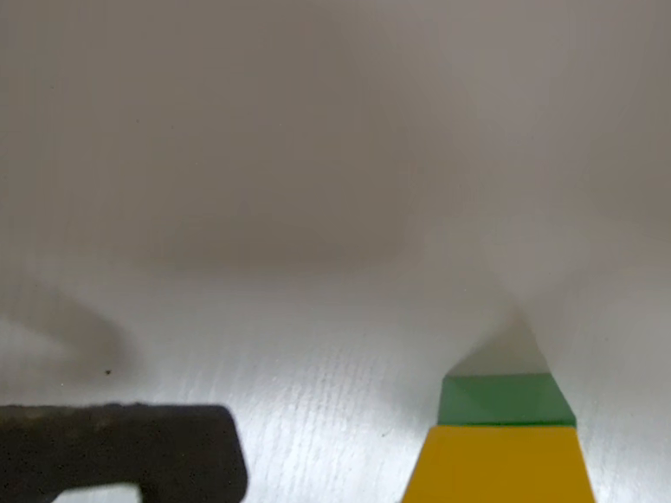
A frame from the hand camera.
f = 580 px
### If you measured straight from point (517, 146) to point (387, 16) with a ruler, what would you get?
approx 50 millimeters

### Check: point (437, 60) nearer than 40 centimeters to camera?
yes

